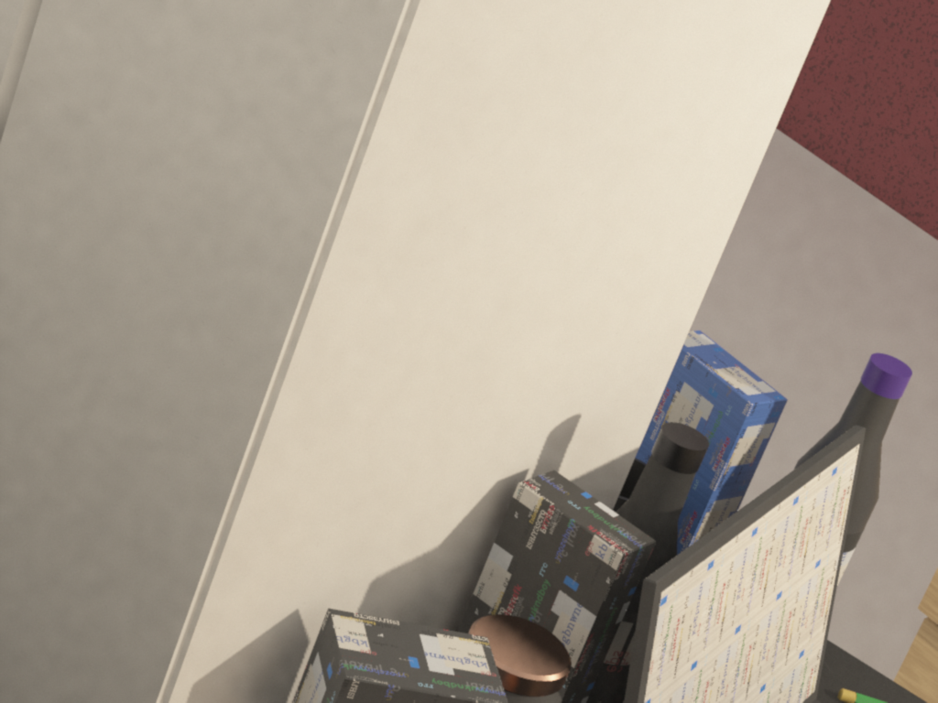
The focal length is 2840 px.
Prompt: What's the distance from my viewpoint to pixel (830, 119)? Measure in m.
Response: 4.93 meters.

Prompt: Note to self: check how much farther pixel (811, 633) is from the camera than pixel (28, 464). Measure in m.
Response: 0.38 meters.

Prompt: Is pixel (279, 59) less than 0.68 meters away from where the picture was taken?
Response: No.

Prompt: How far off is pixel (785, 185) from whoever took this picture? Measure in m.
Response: 4.78 meters.

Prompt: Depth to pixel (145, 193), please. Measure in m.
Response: 1.40 meters.

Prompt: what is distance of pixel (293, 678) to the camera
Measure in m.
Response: 1.57 meters.

